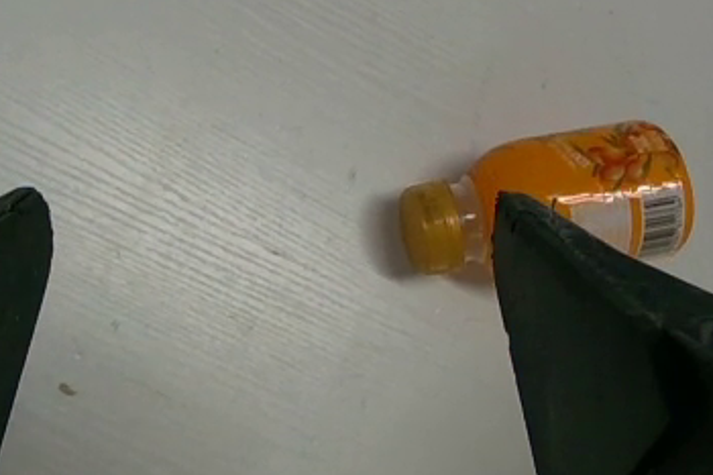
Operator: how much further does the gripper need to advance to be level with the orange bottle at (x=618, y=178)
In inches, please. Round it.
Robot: 4 inches
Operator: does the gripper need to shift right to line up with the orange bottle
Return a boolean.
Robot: True
